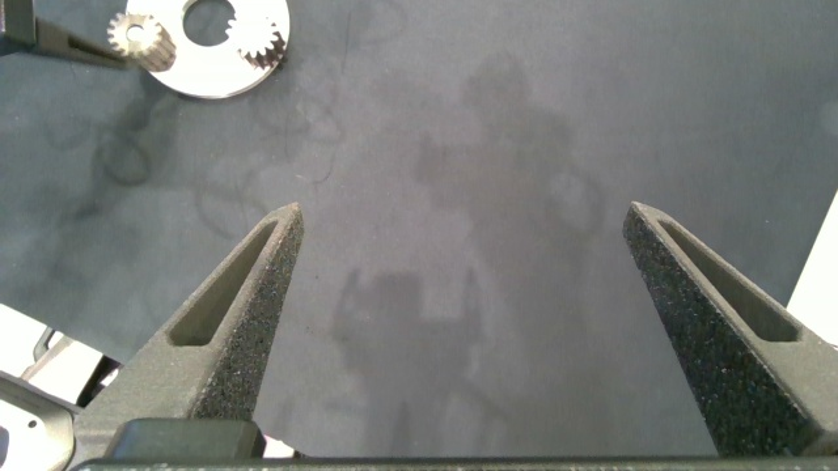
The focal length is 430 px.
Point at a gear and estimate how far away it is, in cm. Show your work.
Location: (254, 34)
Edges: (232, 43), (284, 43)
Size in the image = 284 - 232 = 52 px
Actual size ≈ 4.3 cm
Depth = focal length × actual size / size in the image = 430 × 4.3 / 52 = 35.6 cm
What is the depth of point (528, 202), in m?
0.396
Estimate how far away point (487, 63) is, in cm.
40.0
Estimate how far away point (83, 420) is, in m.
0.066
